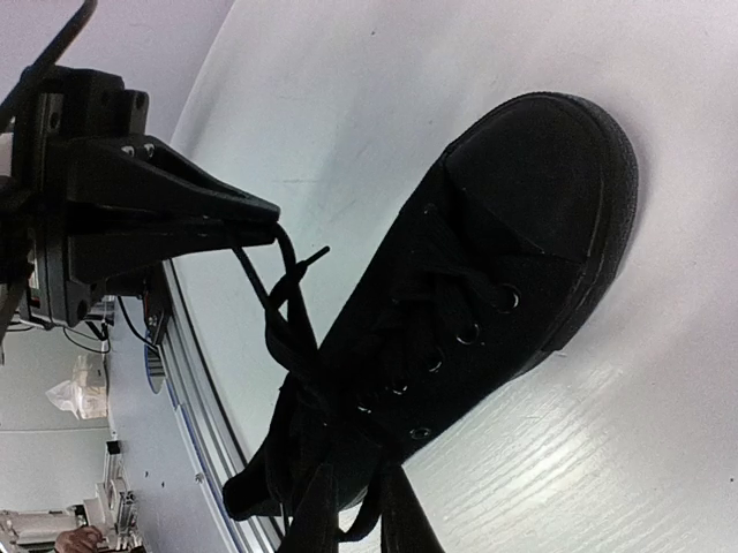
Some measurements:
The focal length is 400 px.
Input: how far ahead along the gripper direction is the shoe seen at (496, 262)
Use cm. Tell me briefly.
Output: Roughly 5.0 centimeters ahead of the tips.
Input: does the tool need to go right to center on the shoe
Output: Yes.
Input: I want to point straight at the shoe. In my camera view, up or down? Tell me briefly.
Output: In the picture, up.
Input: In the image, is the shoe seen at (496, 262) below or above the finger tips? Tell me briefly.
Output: In the image, the shoe seen at (496, 262) is above the finger tips.
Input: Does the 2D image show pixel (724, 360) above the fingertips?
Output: Yes.
